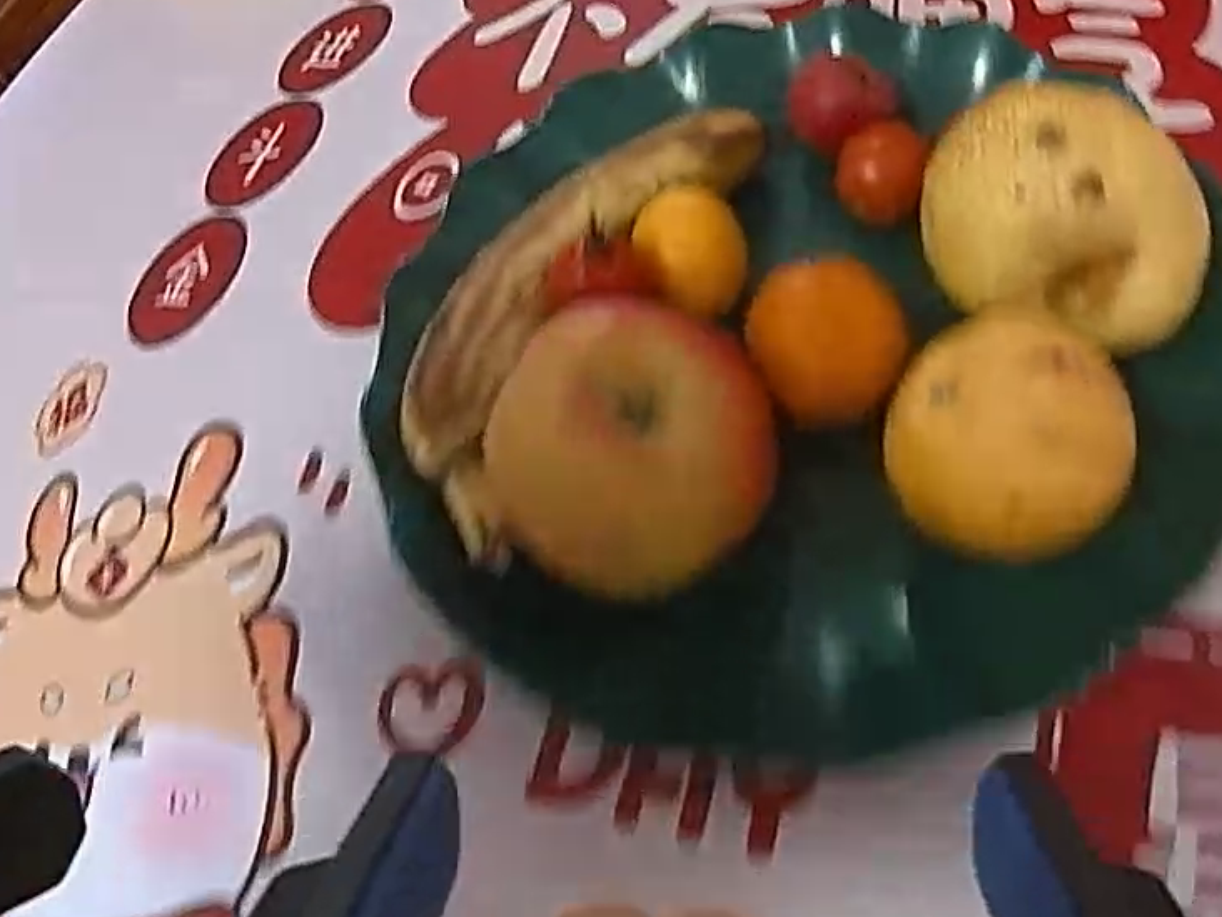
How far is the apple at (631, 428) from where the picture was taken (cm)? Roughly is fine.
21cm
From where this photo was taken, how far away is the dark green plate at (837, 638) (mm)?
231mm
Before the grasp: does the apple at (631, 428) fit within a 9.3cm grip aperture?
yes
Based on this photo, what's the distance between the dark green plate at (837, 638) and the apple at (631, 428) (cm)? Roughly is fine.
7cm
